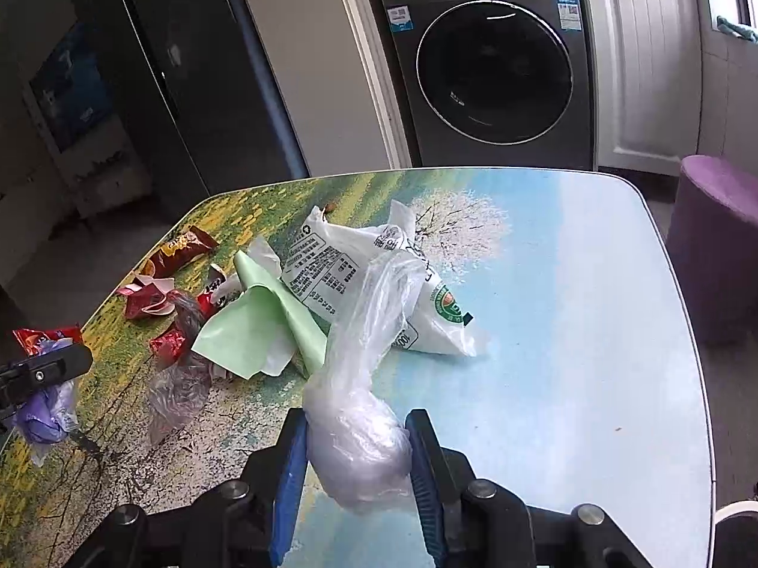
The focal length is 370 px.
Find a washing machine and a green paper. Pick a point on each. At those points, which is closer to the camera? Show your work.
Washing machine: at (488, 33), depth ≈ 75.7 cm
Green paper: at (237, 337), depth ≈ 21.1 cm
Compare the depths: 21.1 < 75.7
Closer to the camera: green paper
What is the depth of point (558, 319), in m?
0.198
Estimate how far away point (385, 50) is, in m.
0.935
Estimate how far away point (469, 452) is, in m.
0.163
